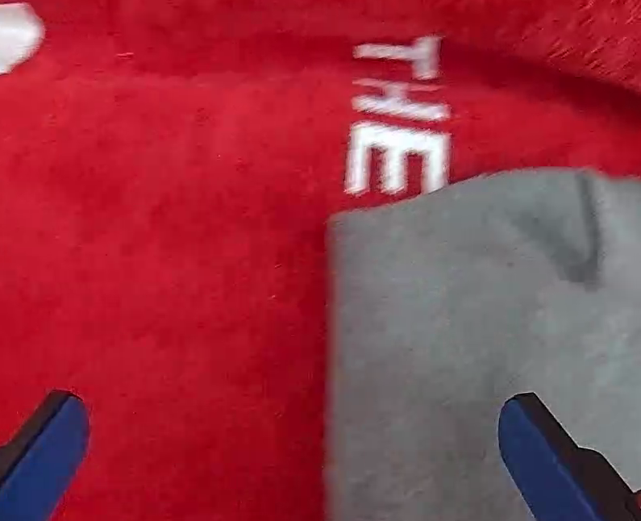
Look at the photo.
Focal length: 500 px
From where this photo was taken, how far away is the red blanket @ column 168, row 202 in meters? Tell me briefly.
Roughly 0.170 m from the viewpoint.
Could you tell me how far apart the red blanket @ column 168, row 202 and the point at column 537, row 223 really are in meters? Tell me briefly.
Roughly 0.127 m in a straight line.
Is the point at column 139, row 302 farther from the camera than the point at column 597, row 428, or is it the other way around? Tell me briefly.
The point at column 139, row 302.
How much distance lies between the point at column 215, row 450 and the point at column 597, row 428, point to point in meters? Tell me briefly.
Approximately 0.121 m.
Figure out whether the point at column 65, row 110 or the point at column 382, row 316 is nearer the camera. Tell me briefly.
The point at column 382, row 316 is closest.
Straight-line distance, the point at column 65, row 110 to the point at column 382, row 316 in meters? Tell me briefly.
Best guess: 0.153 m.
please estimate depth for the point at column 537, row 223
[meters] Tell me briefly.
The camera is 0.155 m from the point at column 537, row 223.
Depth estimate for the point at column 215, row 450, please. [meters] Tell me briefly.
I'd estimate 0.143 m.
